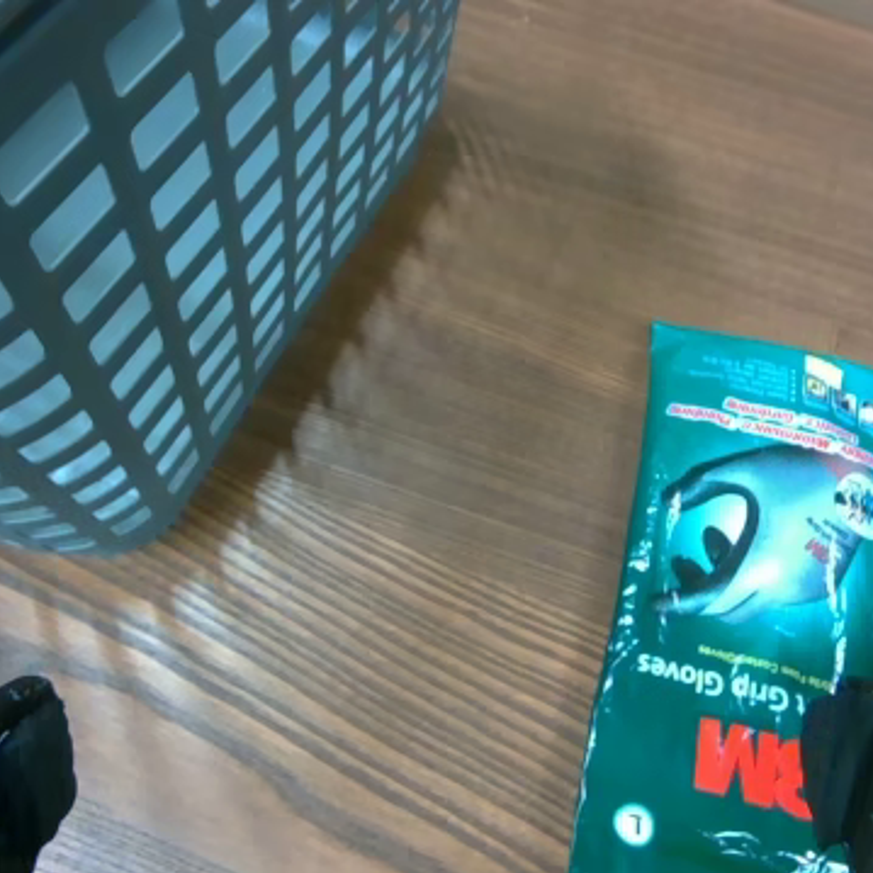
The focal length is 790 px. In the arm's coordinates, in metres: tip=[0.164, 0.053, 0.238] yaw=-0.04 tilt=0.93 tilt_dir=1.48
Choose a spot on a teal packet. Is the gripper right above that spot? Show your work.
Teal packet: pixel (757, 604)
Going straight down, the gripper lands at: (406, 806)
Gap right in the image ≈ 0.156 m
Gap up in the image ≈ 0.083 m
Image right, in the arm's axes = (cos(yaw), sin(yaw)) = (cos(-0.04), sin(-0.04)) = (0.999, -0.040)
Image up, in the arm's axes = (-sin(yaw), cos(yaw)) = (0.040, 0.999)
Move = gap right * image right + gap up * image up = 0.156 * (0.999, -0.040) + 0.083 * (0.040, 0.999) = (0.159, 0.077) m
Target = tip + move = (0.164, 0.053) + (0.159, 0.077) = (0.323, 0.130) m
Distance to move = sqrt(0.159^2 + 0.077^2) = 0.177 m
Lined up (within 0.02 m)? 0.177 >= 0.02, so no
